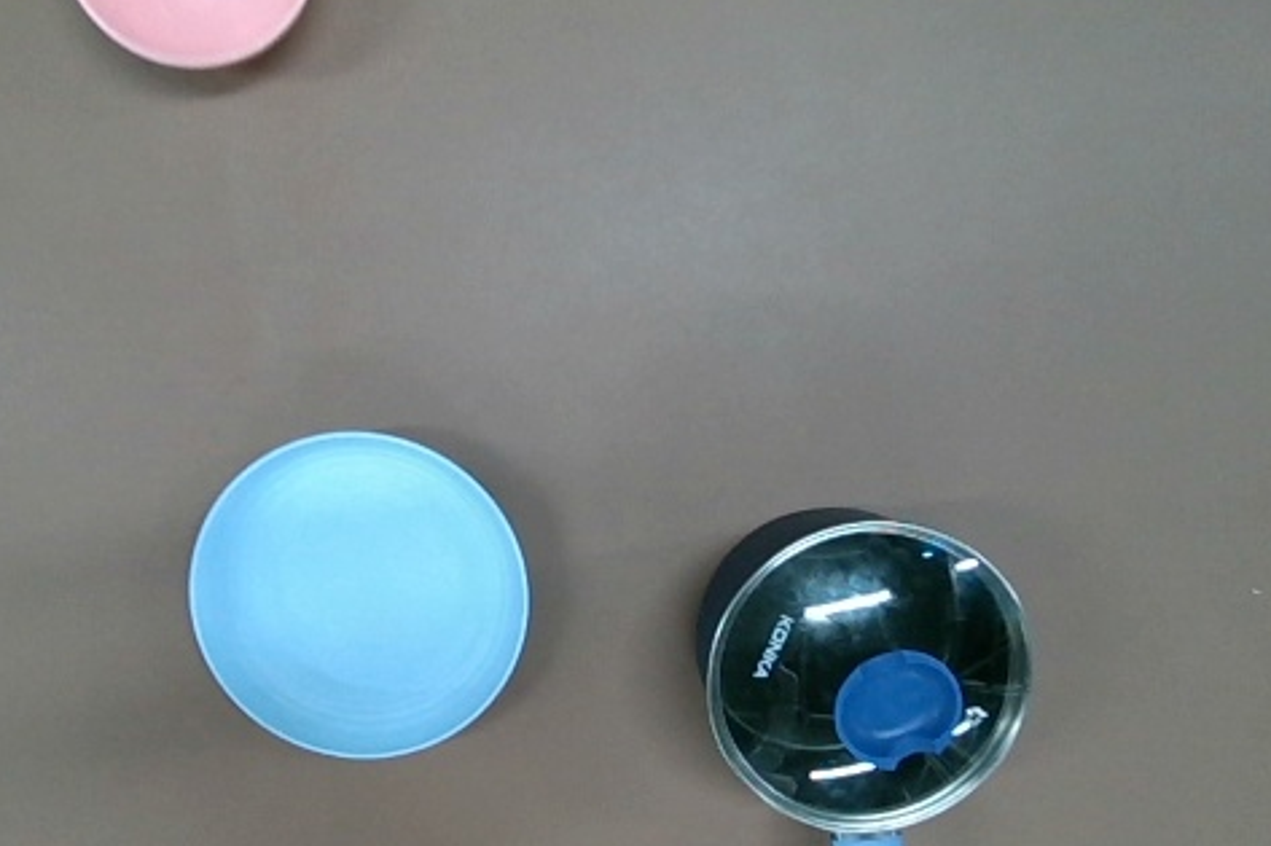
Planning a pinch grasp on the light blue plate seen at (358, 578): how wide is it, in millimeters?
196 mm.
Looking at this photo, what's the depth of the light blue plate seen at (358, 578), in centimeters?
62.6 cm.
